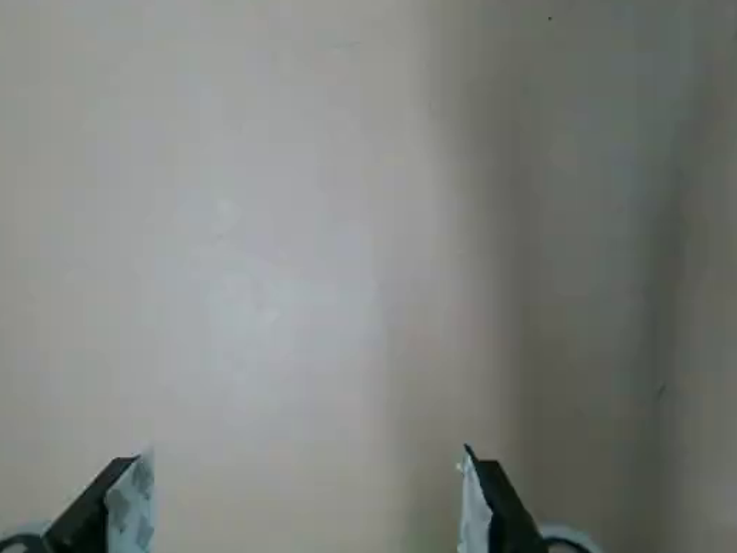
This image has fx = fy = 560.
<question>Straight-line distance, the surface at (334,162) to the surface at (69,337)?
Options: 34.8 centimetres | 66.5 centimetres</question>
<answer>34.8 centimetres</answer>
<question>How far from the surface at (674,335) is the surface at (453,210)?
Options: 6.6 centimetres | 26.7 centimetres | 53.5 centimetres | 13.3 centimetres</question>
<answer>26.7 centimetres</answer>
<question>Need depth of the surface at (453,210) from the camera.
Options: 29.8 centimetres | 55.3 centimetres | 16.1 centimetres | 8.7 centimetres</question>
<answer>55.3 centimetres</answer>
